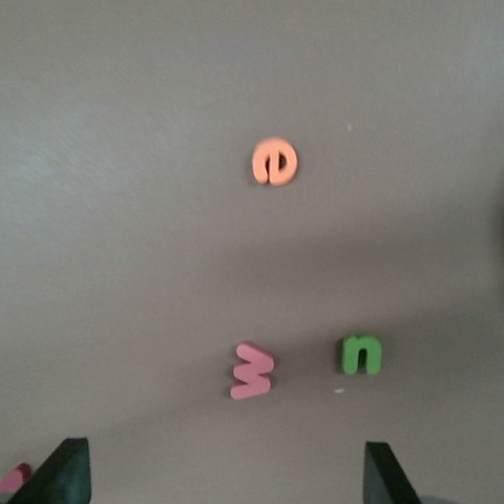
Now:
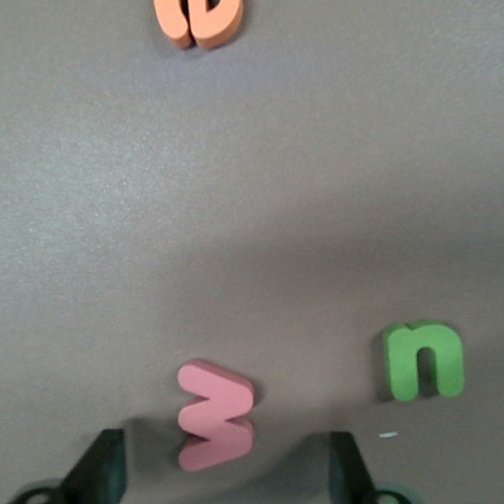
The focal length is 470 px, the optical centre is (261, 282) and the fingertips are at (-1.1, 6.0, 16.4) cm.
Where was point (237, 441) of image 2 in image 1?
[263, 386]
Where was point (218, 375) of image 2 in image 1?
[257, 351]
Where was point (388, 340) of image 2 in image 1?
[345, 342]
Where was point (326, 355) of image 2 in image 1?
[313, 346]
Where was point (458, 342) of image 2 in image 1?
[380, 348]
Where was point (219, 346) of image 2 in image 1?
[257, 333]
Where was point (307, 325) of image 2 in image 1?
[305, 330]
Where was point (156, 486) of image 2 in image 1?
[215, 405]
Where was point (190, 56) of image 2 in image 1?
[265, 188]
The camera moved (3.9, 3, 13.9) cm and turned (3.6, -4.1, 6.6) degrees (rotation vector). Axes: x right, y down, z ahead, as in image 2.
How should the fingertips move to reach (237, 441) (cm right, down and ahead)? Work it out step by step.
Same point in image 1: (263, 386)
Lens distortion: small
With the camera's turn undone = (263, 386) rotated by (-3.6, 4.1, -6.6) degrees = (311, 415)
Disparity in x = 311 - 237 = 74 px
Pixels from centre = 311 - 261 = 50 px
Depth = (focal length * move right - pixels from centre * move ahead) / disparity = (470 * 3.9 - 50 * 13.9) / 74 = (1833 - 695) / 74 = 1138 / 74 = 15.4 cm
Right of the camera = (x - centre x) * depth / focal length = (237 - 261) * 15.4 / 470 = -0.8 cm
Down from the camera = (y - centre y) * depth / focal length = (441 - 282) * 15.4 / 470 = 5.2 cm
From the fingertips = (right, down, depth) - fingertips = (-0.8, 5.2, 15.4) - (-1.1, 6.0, 16.4) = (0.3, -0.8, -1.0) cm
Is that point where the fingertips would close? yes
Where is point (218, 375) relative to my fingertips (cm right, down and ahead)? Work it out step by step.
Same point in image 1: (257, 351)
Lens distortion: small
With the camera's turn undone = (257, 351) rotated by (-3.6, 4.1, -6.6) degrees = (301, 380)
Disparity in x = 301 - 218 = 83 px
Pixels from centre = 301 - 261 = 40 px
Depth = (focal length * move right - pixels from centre * move ahead) / disparity = (470 * 3.9 - 40 * 13.9) / 83 = (1833 - 556) / 83 = 1277 / 83 = 15.4 cm
Right of the camera = (x - centre x) * depth / focal length = (218 - 261) * 15.4 / 470 = -1.4 cm
Down from the camera = (y - centre y) * depth / focal length = (375 - 282) * 15.4 / 470 = 3.0 cm
From the fingertips = (right, down, depth) - fingertips = (-1.4, 3.0, 15.4) - (-1.1, 6.0, 16.4) = (-0.3, -3.0, -1.0) cm
Is that point where the fingertips would close? no
